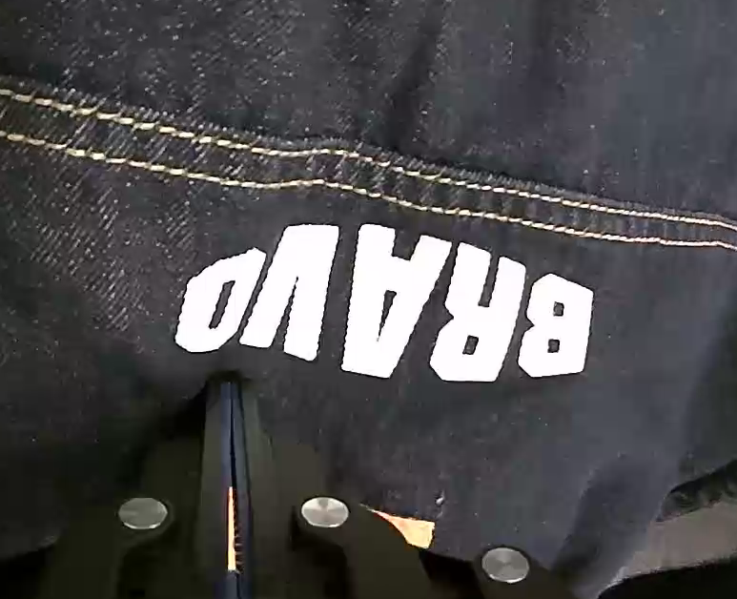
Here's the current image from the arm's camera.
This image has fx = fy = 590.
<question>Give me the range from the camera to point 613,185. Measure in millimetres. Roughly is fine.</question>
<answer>147 mm</answer>
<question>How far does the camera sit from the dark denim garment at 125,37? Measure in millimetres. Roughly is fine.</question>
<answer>87 mm</answer>
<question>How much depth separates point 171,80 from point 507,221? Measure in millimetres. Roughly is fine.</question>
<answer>41 mm</answer>
